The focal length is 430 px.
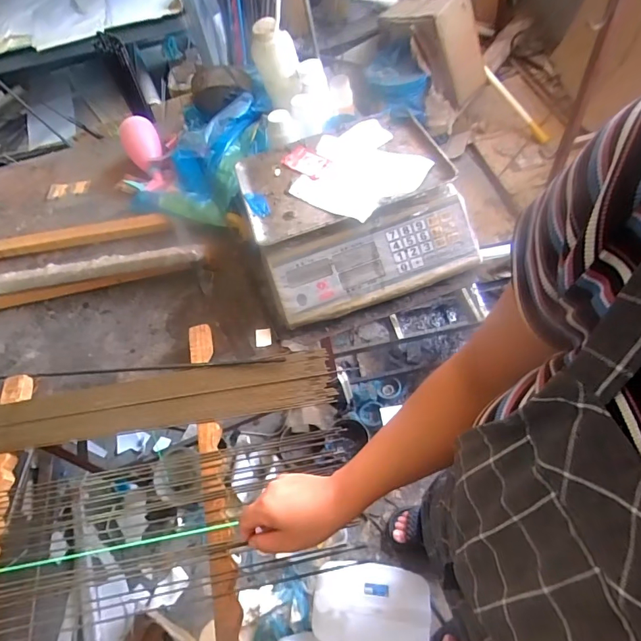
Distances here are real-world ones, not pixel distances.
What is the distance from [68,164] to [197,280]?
532 millimetres

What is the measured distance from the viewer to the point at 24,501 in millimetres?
1330

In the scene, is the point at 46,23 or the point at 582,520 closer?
the point at 582,520

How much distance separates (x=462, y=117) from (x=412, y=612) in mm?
1813

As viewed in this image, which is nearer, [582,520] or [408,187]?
[582,520]

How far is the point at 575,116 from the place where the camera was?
49.88 inches

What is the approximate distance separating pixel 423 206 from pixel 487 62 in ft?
5.240

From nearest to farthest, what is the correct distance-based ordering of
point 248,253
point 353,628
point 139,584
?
point 248,253
point 353,628
point 139,584

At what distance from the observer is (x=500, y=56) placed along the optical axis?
186.3 cm

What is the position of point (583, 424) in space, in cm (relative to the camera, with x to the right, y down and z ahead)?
(13.8, 5.5, 22.5)

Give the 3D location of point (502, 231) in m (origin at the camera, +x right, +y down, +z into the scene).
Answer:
(0.677, -0.329, 1.593)

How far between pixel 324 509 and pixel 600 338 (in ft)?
1.064

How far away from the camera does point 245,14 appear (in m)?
1.541

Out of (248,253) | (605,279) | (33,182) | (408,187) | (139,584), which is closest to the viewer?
(605,279)

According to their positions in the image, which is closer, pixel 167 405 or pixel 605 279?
pixel 605 279

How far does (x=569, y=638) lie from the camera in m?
0.222

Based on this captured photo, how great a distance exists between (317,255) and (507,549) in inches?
19.32

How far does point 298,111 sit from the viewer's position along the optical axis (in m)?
0.831

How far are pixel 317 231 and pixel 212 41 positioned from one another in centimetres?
121.1

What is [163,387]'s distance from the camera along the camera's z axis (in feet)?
2.096

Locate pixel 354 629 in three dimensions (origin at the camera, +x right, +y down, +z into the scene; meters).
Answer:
(0.070, 0.635, 0.881)

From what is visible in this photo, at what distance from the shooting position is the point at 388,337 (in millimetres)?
1247

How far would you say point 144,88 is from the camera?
1481 mm
